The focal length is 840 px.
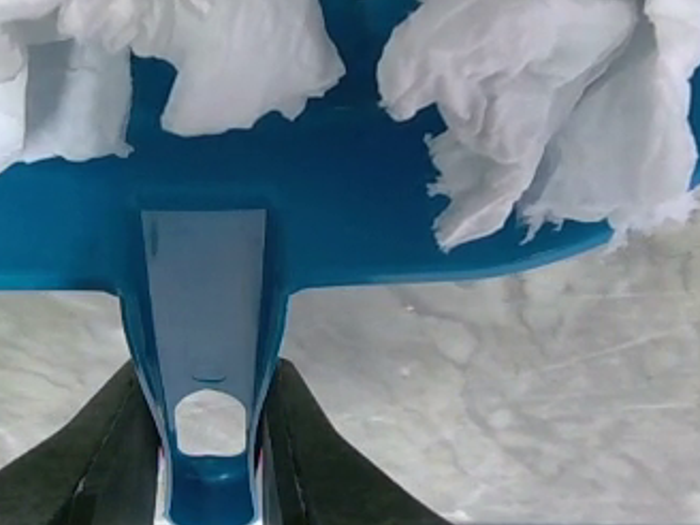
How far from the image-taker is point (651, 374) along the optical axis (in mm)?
191

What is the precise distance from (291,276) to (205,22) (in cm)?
3.3

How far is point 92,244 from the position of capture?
10.0 centimetres

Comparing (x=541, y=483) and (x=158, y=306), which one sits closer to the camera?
(x=158, y=306)

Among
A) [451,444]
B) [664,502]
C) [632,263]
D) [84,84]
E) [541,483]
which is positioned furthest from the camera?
[664,502]

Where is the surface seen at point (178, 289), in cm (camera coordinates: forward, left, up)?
(10.9, 2.3, -0.3)

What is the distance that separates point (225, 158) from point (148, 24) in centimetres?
2.7

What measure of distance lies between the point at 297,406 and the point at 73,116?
5.0 centimetres

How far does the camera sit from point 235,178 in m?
0.105

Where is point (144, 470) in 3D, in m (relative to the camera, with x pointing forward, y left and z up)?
(0.121, 0.030, -0.031)

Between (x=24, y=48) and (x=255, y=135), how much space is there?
33mm

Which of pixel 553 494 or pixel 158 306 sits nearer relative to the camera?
pixel 158 306

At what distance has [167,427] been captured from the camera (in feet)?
0.419

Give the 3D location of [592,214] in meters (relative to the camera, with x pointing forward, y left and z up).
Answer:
(0.098, -0.027, 0.005)

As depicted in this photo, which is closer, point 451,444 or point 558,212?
point 558,212

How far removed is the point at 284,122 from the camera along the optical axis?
11.0 cm

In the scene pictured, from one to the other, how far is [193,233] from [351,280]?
21 millimetres

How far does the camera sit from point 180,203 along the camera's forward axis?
4.05 inches

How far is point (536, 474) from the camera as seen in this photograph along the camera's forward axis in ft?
0.771

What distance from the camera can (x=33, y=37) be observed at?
0.084 metres

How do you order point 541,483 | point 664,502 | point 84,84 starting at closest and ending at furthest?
point 84,84 → point 541,483 → point 664,502

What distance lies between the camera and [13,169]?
0.332ft
